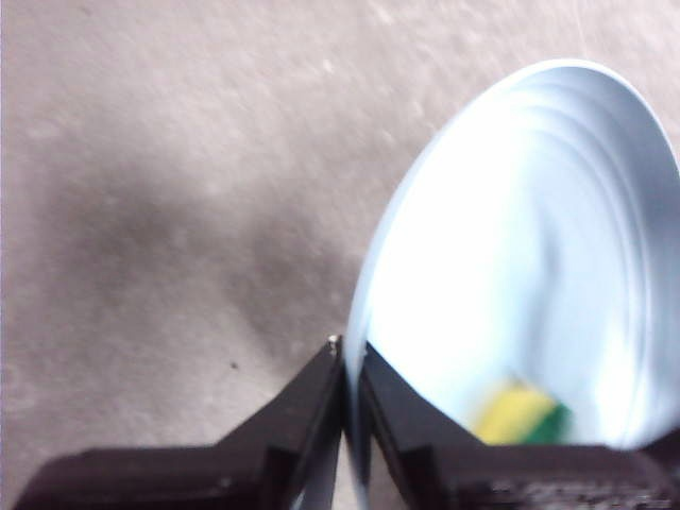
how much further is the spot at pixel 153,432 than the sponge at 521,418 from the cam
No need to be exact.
Roughly 6 cm
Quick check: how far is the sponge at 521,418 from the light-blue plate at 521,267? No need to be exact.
Roughly 6 cm
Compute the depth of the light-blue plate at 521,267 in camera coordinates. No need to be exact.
Roughly 18 cm
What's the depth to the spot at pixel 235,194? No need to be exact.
Roughly 29 cm
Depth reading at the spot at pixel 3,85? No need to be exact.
Roughly 28 cm
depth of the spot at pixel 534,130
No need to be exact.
Roughly 17 cm
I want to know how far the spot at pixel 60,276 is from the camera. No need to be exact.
Roughly 25 cm
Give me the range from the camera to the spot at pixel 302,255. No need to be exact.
Roughly 29 cm
